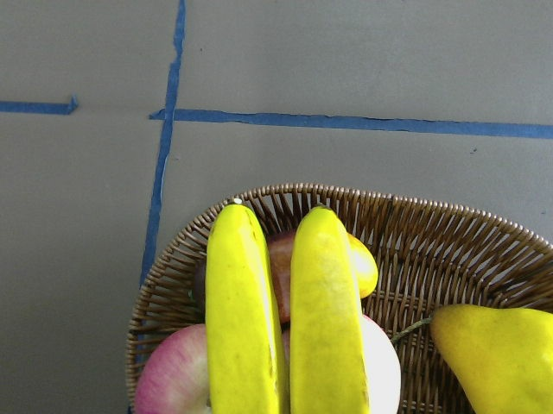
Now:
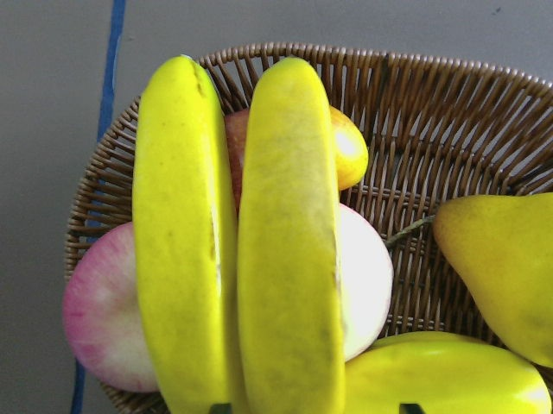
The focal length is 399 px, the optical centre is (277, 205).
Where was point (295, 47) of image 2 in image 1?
[320, 188]
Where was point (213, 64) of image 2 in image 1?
[254, 197]
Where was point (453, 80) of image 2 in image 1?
[442, 217]
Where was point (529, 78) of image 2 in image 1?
[500, 219]
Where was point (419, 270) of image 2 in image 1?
[420, 361]
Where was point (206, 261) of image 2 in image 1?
[267, 379]
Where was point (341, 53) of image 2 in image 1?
[356, 195]
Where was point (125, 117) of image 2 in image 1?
[180, 236]
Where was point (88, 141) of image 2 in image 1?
[138, 242]
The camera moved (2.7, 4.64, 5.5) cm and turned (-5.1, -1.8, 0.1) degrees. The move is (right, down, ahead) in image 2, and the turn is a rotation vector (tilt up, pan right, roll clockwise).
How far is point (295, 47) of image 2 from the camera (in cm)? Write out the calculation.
In image 1: (320, 188)
Lens distortion: small
Without the rotation = (320, 188) rotated by (5.1, 1.8, -0.1) degrees = (333, 152)
Parallax in y = 152 − 47 = 105 px
Pixels from centre = 152 − 205 = -53 px
Depth = (focal length × move down − pixels from centre × move ahead) ÷ parallax = (399 × 4.64 − (-53) × 5.5) ÷ 105 = (1851.36 − (-291.5)) ÷ 105 = 2142.86 ÷ 105 = 20.4 cm
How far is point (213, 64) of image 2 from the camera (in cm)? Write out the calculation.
In image 1: (254, 197)
Lens distortion: small
Without the rotation = (254, 197) rotated by (5.1, 1.8, -0.1) degrees = (266, 161)
Parallax in y = 161 − 64 = 97 px
Pixels from centre = 161 − 205 = -44 px
Depth = (focal length × move down − pixels from centre × move ahead) ÷ parallax = (399 × 4.64 − (-44) × 5.5) ÷ 97 = (1851.36 − (-242)) ÷ 97 = 2093.36 ÷ 97 = 21.6 cm
